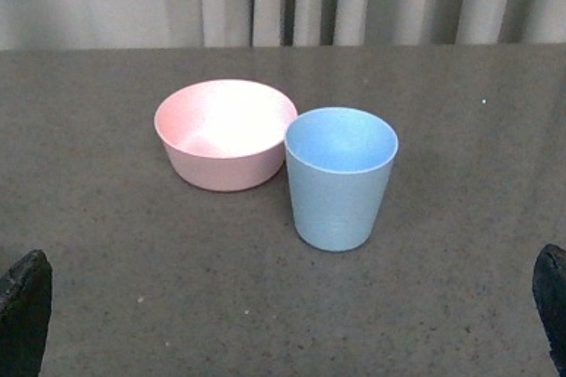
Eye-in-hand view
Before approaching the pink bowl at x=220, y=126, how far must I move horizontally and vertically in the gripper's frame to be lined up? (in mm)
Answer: 29 mm to the left, 200 mm down
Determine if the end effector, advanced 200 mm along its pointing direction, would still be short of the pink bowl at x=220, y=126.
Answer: yes
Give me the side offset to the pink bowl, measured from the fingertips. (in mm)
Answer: 29 mm to the left
